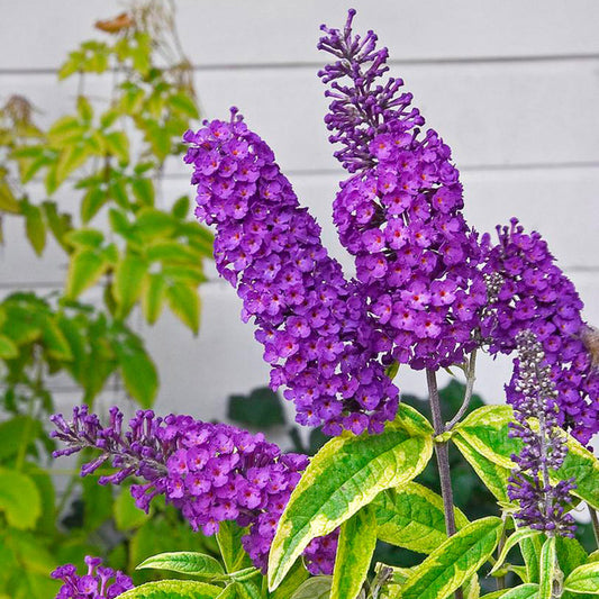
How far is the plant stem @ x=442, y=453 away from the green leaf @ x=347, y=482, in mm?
approximately 47 millimetres
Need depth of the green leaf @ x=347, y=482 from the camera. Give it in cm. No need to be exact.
approximately 57 centimetres
